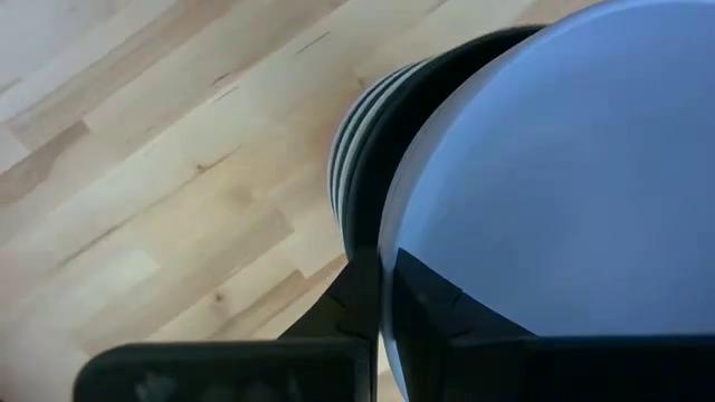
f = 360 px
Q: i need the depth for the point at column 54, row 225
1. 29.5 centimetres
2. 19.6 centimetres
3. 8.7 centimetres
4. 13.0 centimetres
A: 1
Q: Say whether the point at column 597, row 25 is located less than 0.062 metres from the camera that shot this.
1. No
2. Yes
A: 1
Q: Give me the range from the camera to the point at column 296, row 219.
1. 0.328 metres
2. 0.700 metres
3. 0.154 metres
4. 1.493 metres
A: 1
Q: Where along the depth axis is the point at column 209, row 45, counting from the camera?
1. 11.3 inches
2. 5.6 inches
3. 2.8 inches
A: 1
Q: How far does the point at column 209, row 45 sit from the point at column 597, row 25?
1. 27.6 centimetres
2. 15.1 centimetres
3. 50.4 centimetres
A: 1
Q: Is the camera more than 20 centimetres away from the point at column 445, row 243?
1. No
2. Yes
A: 1
